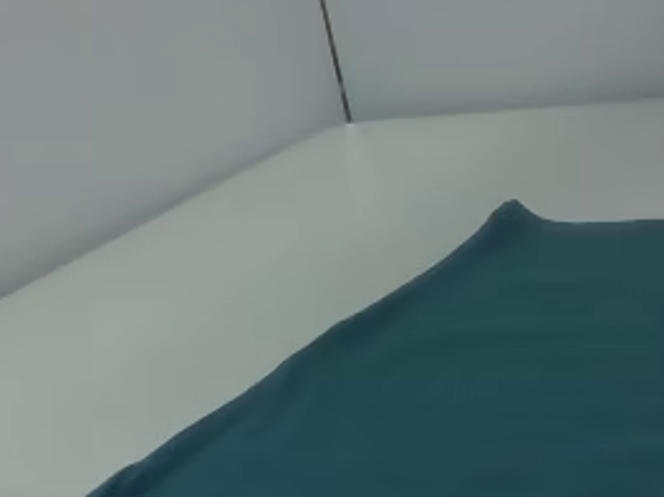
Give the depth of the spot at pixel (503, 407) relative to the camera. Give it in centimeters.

66.7

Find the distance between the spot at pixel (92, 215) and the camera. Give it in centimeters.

112.5

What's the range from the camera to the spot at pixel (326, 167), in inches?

46.5

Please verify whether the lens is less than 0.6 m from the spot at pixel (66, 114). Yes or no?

No

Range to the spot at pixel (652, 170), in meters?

0.959

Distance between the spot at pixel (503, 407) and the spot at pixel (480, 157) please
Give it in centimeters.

44.2

